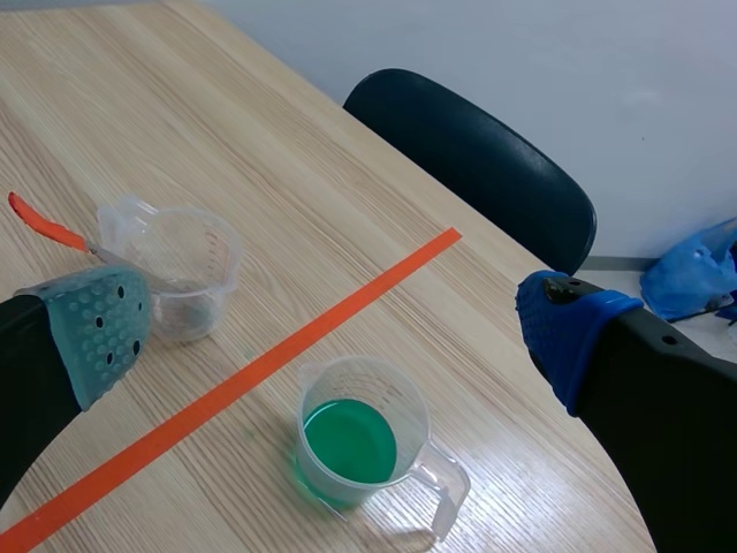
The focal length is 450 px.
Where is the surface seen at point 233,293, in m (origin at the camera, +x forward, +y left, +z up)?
(0.437, 0.138, -0.018)

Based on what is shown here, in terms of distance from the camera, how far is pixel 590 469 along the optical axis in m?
0.419

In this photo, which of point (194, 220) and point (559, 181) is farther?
point (559, 181)

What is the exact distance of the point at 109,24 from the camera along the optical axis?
2.212 ft

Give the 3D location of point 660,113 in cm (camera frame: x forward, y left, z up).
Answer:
(119.9, -76.8, 43.4)

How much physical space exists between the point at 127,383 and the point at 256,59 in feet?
1.881

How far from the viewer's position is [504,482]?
389 mm

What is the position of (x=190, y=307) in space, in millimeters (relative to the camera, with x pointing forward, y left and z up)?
(336, 138, -24)

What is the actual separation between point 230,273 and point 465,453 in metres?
0.256

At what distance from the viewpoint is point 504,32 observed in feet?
3.133

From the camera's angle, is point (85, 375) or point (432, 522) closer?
point (85, 375)

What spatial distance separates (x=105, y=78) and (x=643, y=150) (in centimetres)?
133.9

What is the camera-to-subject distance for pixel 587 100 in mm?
1130

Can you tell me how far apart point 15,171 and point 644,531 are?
2.286 feet

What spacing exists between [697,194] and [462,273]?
140.1 cm

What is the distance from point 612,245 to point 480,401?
1440 mm

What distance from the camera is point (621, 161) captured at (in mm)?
1315

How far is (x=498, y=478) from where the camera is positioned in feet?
1.275

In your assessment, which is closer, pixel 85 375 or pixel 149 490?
pixel 85 375

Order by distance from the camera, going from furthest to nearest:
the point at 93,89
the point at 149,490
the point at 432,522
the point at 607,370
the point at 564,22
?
the point at 564,22
the point at 93,89
the point at 432,522
the point at 149,490
the point at 607,370

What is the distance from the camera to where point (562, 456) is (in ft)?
1.375

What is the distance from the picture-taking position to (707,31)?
1.038m

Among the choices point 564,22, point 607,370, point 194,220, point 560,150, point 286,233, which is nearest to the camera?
point 607,370
